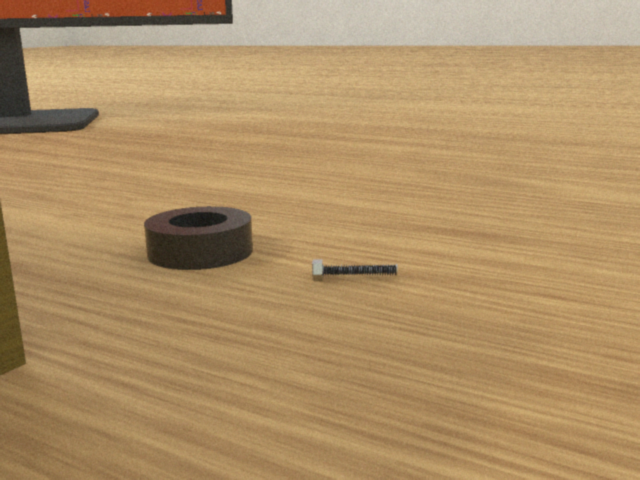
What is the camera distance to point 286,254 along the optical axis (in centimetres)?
38.4

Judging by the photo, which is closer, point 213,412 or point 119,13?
point 213,412

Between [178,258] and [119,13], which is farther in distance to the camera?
[119,13]

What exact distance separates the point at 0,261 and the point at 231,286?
0.115 metres

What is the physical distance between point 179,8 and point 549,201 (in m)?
0.599

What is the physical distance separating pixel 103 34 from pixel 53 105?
3.710 metres

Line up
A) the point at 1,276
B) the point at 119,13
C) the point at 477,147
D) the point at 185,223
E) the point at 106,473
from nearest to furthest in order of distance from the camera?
the point at 106,473 < the point at 1,276 < the point at 185,223 < the point at 477,147 < the point at 119,13

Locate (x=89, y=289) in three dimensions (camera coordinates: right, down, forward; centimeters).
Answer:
(-11.1, 2.4, 33.9)

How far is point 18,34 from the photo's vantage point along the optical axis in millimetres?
901

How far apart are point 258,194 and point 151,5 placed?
0.487 metres

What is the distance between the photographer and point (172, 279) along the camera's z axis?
35.0cm

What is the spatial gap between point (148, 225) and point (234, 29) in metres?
3.838

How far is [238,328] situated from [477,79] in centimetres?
128.0

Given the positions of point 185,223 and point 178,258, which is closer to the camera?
point 178,258

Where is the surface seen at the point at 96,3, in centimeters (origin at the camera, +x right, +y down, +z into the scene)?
(-28.0, -29.6, 88.3)

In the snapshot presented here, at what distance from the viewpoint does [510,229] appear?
1.383 ft

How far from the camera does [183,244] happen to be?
35.8cm

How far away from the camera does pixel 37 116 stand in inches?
36.04

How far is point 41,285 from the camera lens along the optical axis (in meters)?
0.345

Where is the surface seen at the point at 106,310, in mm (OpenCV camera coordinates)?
(-95, 31, 313)

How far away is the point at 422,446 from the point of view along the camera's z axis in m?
0.209

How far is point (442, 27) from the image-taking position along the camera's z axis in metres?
3.376

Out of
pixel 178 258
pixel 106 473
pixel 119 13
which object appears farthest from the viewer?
pixel 119 13
